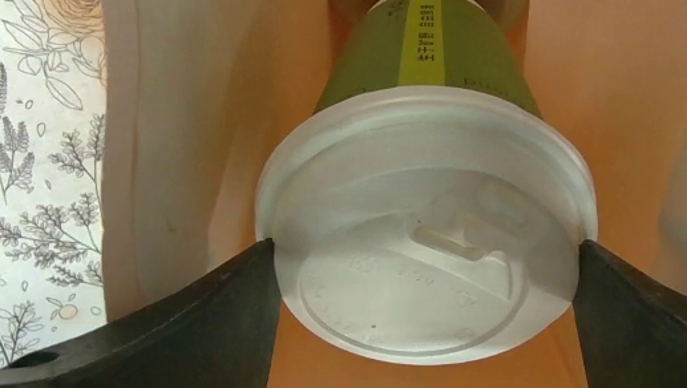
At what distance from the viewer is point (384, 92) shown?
12.6 centimetres

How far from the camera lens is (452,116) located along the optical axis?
0.124 metres

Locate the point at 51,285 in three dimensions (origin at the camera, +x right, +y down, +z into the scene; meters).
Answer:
(-0.156, 0.049, 0.337)

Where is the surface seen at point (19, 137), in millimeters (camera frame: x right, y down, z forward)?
(-154, -28, 301)

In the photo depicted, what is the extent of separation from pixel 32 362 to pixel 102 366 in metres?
0.011

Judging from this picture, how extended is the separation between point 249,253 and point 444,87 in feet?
0.188

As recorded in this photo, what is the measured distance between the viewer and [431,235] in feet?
0.428

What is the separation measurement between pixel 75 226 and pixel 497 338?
260 mm

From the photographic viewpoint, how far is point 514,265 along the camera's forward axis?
13.3 cm

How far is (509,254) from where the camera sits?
0.132 metres

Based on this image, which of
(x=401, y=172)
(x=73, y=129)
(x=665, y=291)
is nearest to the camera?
(x=665, y=291)

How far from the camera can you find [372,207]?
128 mm

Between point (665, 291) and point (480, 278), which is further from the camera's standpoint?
point (480, 278)

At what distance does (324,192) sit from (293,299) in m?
0.031

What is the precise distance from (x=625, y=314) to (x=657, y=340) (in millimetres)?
15

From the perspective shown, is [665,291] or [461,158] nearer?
[665,291]

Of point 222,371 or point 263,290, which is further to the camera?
point 263,290

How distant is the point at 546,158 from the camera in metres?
0.125

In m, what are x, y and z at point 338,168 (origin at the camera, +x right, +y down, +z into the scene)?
(-0.001, -0.006, 0.126)

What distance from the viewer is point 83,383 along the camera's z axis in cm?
6.9

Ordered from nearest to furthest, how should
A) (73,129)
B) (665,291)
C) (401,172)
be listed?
1. (665,291)
2. (401,172)
3. (73,129)

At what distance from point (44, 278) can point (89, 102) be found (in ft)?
0.327

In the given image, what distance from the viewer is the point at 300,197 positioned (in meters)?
0.129
